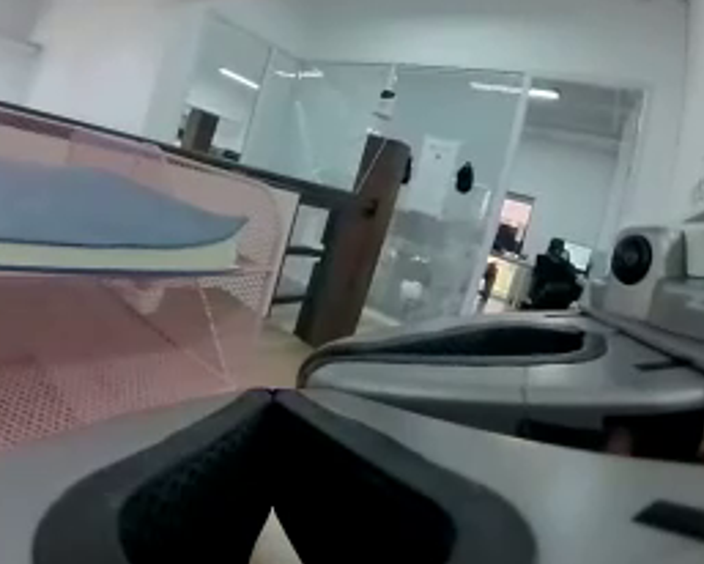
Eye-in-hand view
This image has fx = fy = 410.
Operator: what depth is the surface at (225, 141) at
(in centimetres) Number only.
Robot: 379.5
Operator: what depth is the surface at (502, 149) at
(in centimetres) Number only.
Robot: 315.6
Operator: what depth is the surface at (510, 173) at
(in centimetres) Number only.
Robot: 318.2
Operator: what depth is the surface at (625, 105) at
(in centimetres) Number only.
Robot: 298.7
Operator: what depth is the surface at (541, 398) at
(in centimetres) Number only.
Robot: 9.7
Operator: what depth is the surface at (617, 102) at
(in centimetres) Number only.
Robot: 302.1
